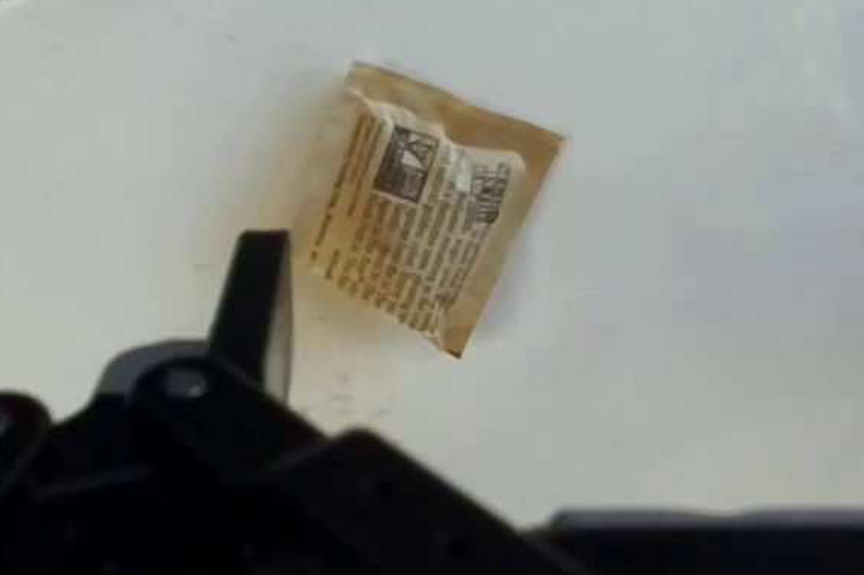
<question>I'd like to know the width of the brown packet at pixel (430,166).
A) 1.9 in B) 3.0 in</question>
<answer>A</answer>
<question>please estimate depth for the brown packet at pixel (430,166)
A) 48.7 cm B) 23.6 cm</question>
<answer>B</answer>
